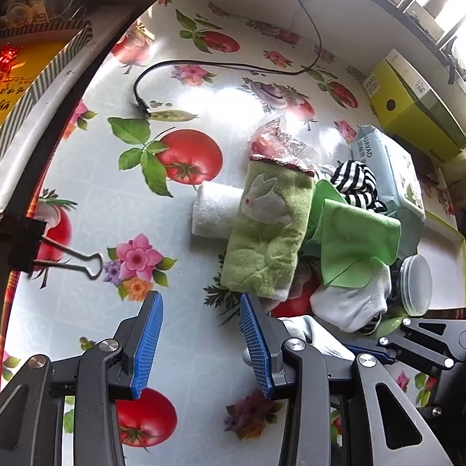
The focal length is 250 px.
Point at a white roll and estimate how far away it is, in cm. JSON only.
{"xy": [217, 202], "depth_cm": 20.9}
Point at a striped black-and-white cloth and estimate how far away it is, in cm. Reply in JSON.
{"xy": [353, 179], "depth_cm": 20.4}
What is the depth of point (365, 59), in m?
0.359
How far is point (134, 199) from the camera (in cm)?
21.8
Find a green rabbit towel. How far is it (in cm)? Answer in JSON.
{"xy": [268, 231], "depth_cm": 18.6}
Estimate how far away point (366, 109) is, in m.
0.357
